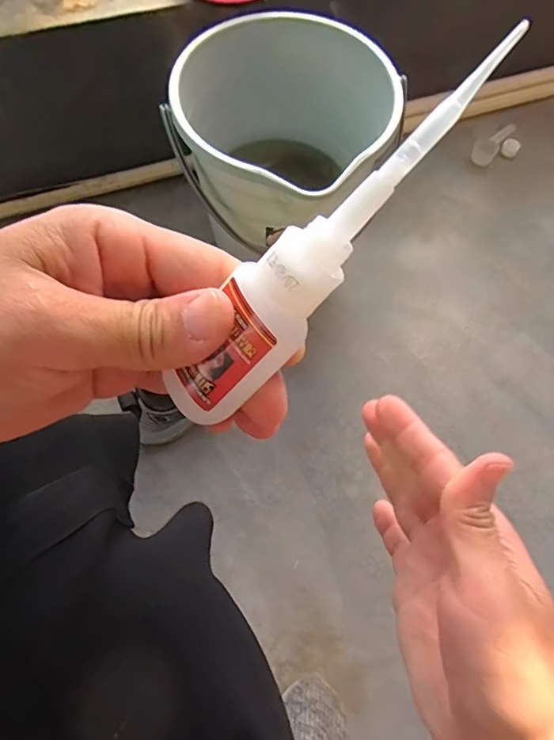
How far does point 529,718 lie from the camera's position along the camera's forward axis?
16.5cm

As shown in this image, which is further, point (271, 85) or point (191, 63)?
point (271, 85)

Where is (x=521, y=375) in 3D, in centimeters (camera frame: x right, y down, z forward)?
(38.8, 0.8, 78.3)

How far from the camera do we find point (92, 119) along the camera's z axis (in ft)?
2.484

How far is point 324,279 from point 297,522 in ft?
1.903

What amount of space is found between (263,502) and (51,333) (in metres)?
0.581

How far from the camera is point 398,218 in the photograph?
2.912 ft

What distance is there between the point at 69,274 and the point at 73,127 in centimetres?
74.4

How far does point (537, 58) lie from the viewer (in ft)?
3.185

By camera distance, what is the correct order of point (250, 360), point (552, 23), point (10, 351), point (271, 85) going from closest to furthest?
point (10, 351)
point (250, 360)
point (271, 85)
point (552, 23)

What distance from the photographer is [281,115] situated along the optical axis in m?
0.783

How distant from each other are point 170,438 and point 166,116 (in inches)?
16.45

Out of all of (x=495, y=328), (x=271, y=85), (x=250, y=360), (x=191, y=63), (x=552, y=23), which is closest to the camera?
(x=250, y=360)

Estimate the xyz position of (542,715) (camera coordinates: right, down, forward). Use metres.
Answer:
(0.090, 0.116, 0.167)

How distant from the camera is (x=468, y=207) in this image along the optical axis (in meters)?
0.915

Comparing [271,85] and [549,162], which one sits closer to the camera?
[271,85]

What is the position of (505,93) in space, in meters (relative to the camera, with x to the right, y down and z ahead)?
(0.462, -0.559, 1.001)

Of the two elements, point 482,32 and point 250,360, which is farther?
point 482,32

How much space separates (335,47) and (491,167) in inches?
15.68

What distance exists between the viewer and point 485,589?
177 mm

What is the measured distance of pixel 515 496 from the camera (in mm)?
704

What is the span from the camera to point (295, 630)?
24.53 inches

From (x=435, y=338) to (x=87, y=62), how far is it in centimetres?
66.1
